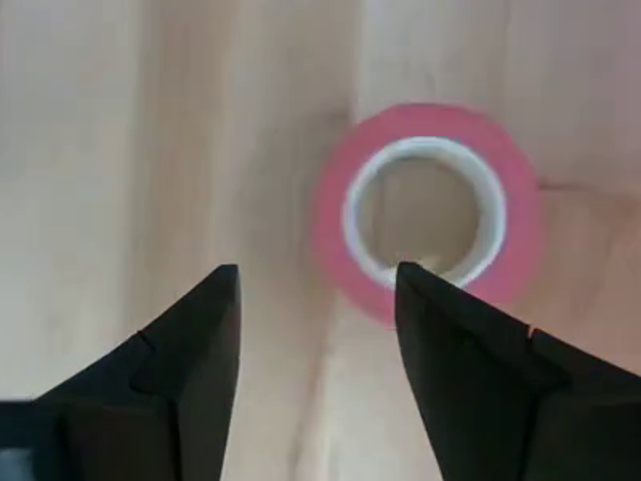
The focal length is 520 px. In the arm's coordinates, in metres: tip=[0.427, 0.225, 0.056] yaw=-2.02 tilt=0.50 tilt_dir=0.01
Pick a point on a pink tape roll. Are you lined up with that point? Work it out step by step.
Pink tape roll: pixel (427, 215)
Going straight down, the gripper lands at: (354, 283)
Error right in the image ≈ 0.022 m
Error up in the image ≈ 0.021 m
Image right, in the arm's axes = (cos(yaw), sin(yaw)) = (cos(-2.02), sin(-2.02)) = (-0.434, -0.901)
Image up, in the arm's axes = (-sin(yaw), cos(yaw)) = (0.901, -0.434)
Move = error right × image right + error up × image up = 0.022 × (-0.434, -0.901) + 0.021 × (0.901, -0.434) = (0.009, -0.029) m
New position = tip + move = (0.427, 0.225) + (0.009, -0.029) = (0.436, 0.196) m
Length of the move = √(0.009² + (-0.029)²) = 0.030 m
Lined up (within 0.02 m)? 0.030 ≥ 0.02, so no
